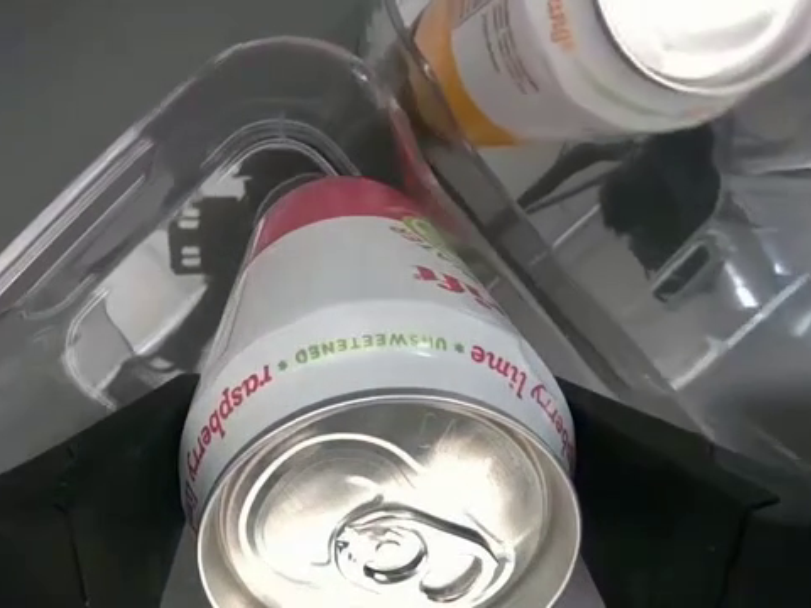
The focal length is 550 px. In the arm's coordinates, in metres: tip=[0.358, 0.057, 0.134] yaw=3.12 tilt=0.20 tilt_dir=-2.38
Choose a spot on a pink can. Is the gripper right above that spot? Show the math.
Pink can: at (384, 456)
Going straight down, the gripper lands at: (378, 405)
Gap right in the image: about -0.005 m
Gap up in the image: about 0.003 m
Image right, in the arm's axes = (cos(yaw), sin(yaw)) = (cos(3.12), sin(3.12)) = (-1.000, 0.022)
Image up, in the arm's axes = (-sin(yaw), cos(yaw)) = (-0.022, -1.000)
Move = gap right * image right + gap up * image up = -0.005 * (-1.000, 0.022) + 0.003 * (-0.022, -1.000) = (0.005, -0.003) m
New position = tip + move = (0.358, 0.057) + (0.005, -0.003) = (0.363, 0.054) m
Distance to move = sqrt(0.005^2 + (-0.003)^2) = 0.006 m
Lined up (within 0.02 m)? 0.006 < 0.02, so yes
